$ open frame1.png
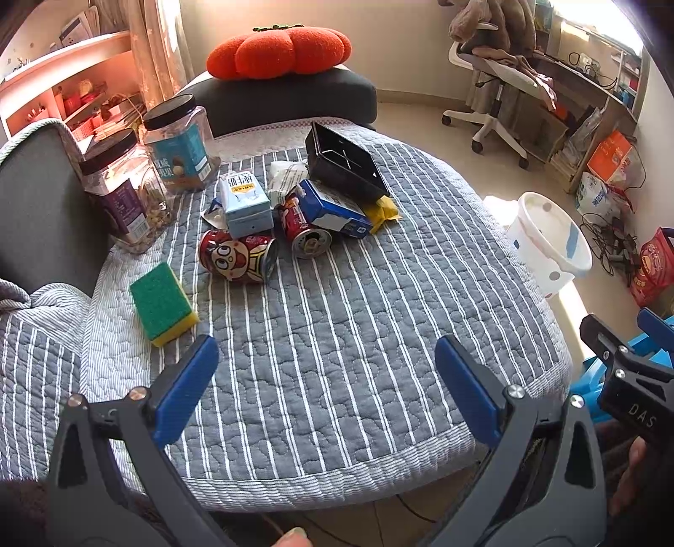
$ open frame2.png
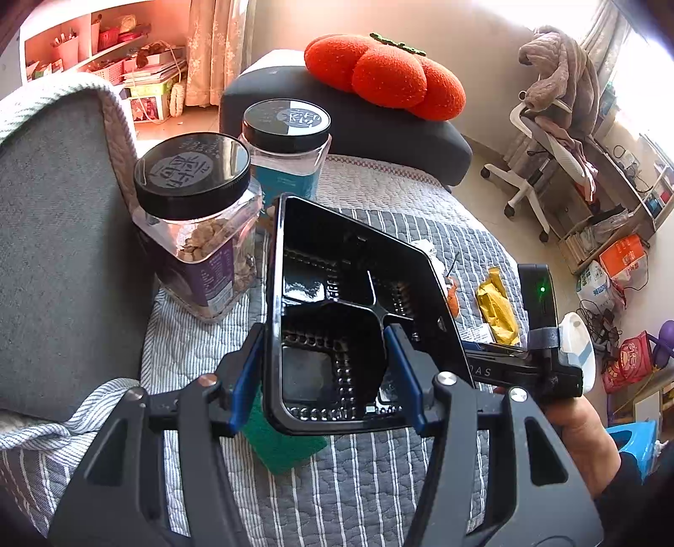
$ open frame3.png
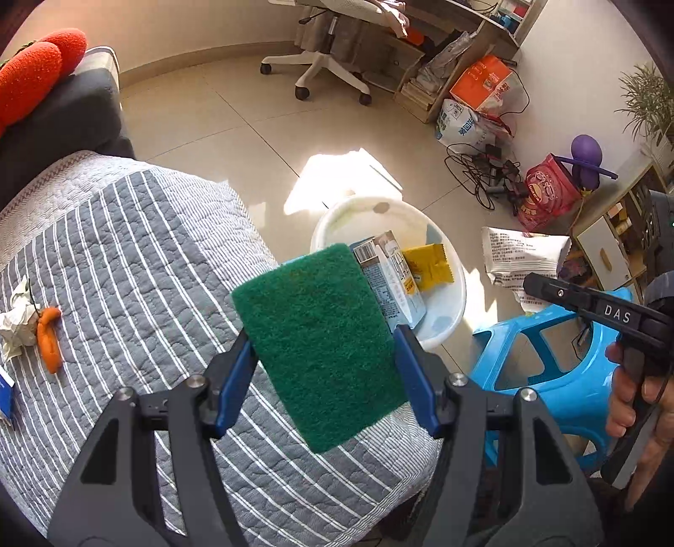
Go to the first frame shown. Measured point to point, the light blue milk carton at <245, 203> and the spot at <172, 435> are 9 inches apart.
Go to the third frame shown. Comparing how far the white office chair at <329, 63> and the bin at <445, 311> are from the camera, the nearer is the bin.
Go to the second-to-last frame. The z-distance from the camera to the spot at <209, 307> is 9 inches.
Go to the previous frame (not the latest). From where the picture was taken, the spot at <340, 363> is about 5 inches away.
